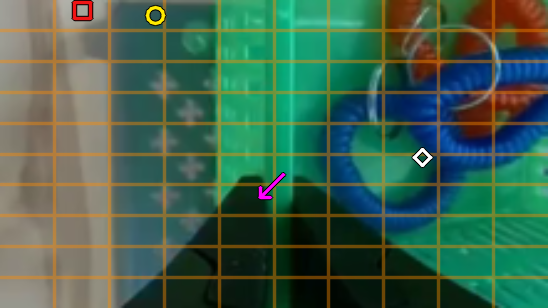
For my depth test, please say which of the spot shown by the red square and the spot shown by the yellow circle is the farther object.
the spot shown by the red square
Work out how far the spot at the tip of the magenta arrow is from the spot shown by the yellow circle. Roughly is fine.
8cm
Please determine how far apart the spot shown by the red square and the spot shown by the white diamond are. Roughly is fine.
18cm
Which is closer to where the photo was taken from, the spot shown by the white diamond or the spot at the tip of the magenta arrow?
the spot at the tip of the magenta arrow
